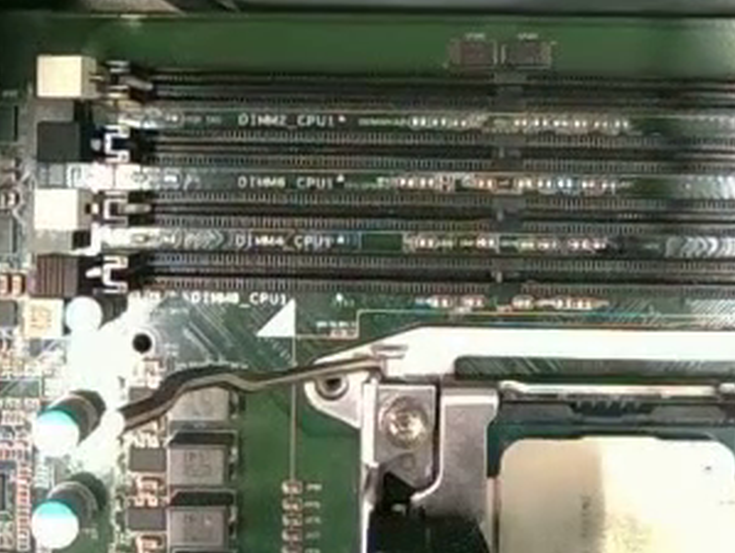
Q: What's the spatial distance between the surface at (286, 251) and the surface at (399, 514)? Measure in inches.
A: The estimated distance from the surface at (399, 514) to the surface at (286, 251) is 2 inches.
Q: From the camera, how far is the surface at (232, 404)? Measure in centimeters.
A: Seen from the camera, the surface at (232, 404) lies at a depth of 17 centimeters.
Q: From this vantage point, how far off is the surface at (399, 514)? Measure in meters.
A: The z-distance from the camera to the surface at (399, 514) is 0.16 meters.
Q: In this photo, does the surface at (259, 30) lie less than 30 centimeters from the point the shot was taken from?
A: Yes
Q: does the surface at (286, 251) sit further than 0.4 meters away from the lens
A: No
